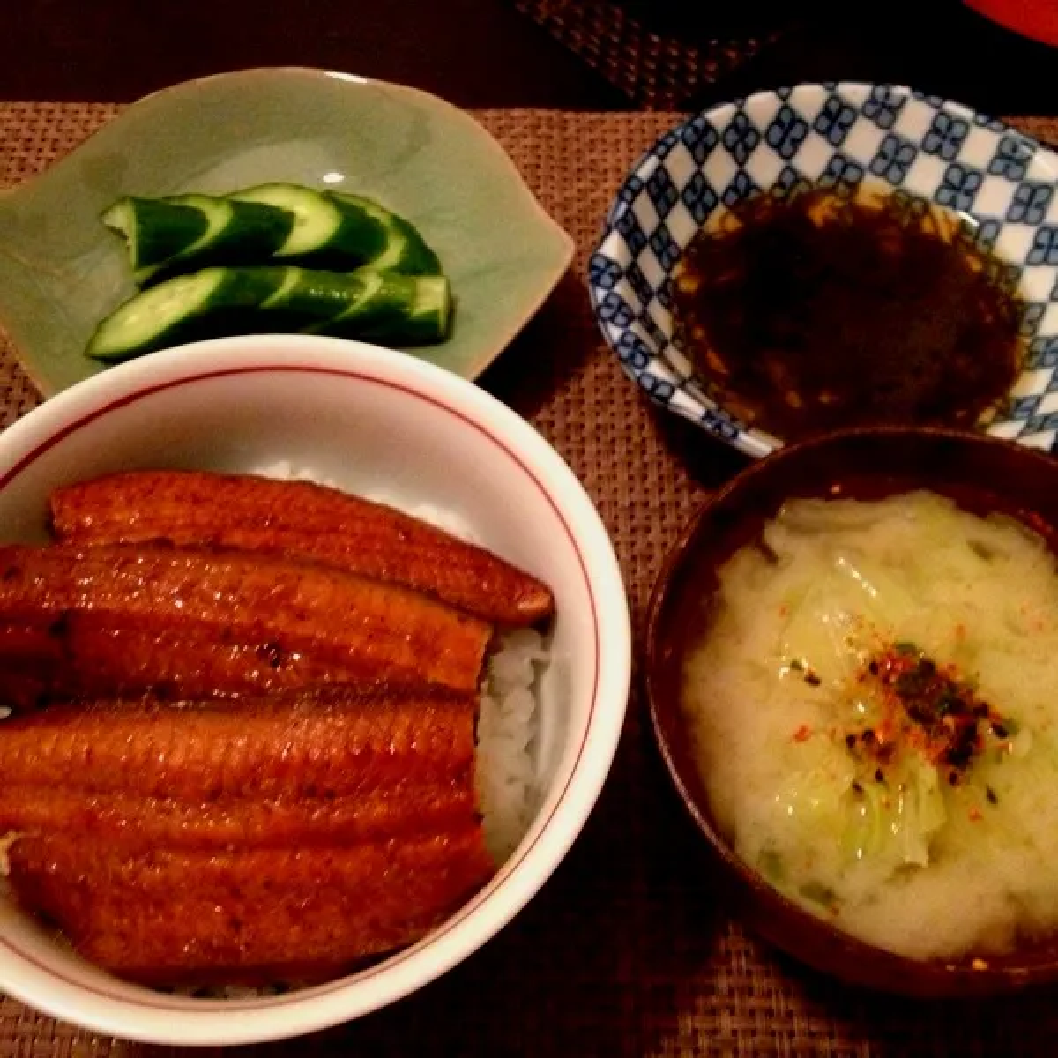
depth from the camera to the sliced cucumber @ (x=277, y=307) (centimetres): 46.1
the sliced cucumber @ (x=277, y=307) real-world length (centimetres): 9.2
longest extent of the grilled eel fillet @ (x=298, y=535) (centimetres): 10.5
